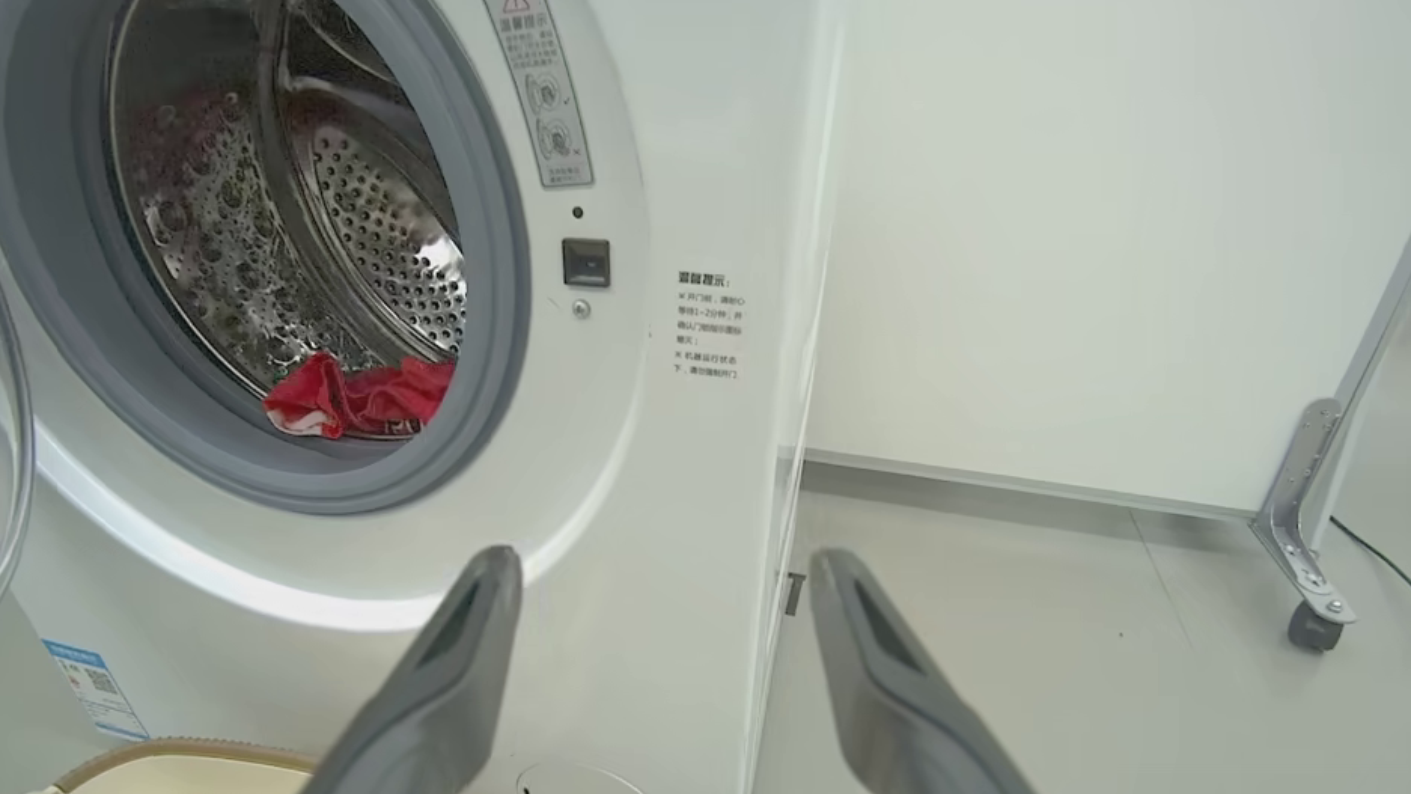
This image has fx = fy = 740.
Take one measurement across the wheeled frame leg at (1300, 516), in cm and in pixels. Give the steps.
True size ~ 23.9 cm
Opposite edges: (1295, 433), (1309, 648)
Size in the image = sqrt((1309 - 1295)**2 + (648 - 433)**2) = 215 px
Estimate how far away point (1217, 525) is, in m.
0.967
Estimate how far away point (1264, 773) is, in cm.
63.7
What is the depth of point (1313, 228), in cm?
70.2
